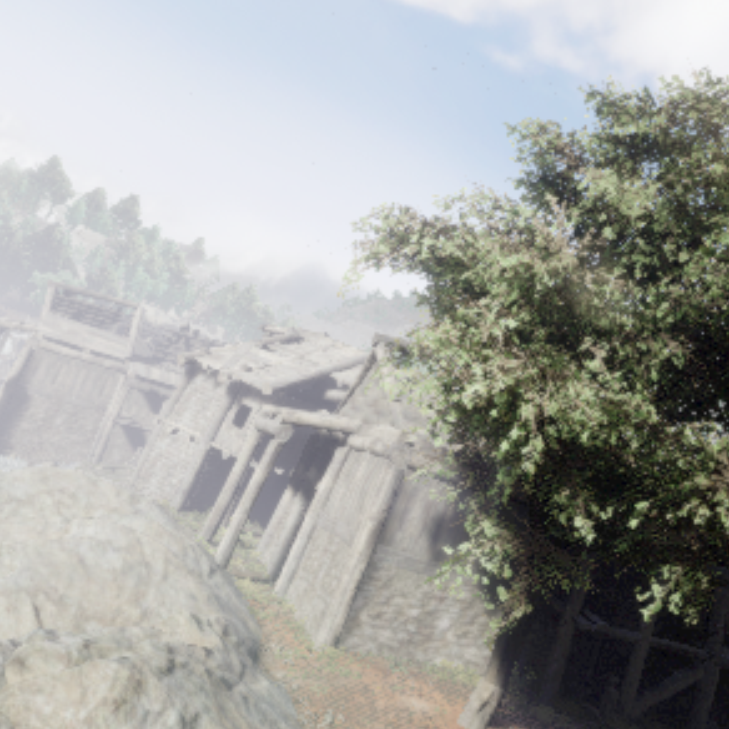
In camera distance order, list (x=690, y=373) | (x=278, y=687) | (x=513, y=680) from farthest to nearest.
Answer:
(x=513, y=680)
(x=278, y=687)
(x=690, y=373)

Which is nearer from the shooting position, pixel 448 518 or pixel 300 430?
pixel 448 518

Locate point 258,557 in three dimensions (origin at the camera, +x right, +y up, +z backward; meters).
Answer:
(-3.43, -6.82, -29.23)

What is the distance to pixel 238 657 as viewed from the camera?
15789 millimetres

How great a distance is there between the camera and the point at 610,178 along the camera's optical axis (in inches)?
523

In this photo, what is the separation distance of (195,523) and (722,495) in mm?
24487

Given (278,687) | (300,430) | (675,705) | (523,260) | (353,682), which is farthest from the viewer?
(300,430)

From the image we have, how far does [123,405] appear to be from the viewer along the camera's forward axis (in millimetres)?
49374

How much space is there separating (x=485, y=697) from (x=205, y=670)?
610cm

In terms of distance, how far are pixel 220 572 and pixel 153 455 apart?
14.3 metres

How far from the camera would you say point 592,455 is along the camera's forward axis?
10.7m

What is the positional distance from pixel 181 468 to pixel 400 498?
52.6 ft

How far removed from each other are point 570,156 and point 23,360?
1577 inches

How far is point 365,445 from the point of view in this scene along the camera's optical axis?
908 inches

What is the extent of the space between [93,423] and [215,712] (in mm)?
39428

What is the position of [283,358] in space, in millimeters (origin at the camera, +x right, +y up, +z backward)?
(-3181, 229, -36096)

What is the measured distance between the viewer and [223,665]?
14.4m

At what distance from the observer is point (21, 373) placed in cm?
4763

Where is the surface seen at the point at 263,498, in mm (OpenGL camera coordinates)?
(-4197, -6078, -37642)

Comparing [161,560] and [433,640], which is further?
[433,640]

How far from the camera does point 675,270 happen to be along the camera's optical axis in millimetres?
13634

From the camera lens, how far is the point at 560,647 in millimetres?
19311

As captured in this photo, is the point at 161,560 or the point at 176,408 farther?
the point at 176,408
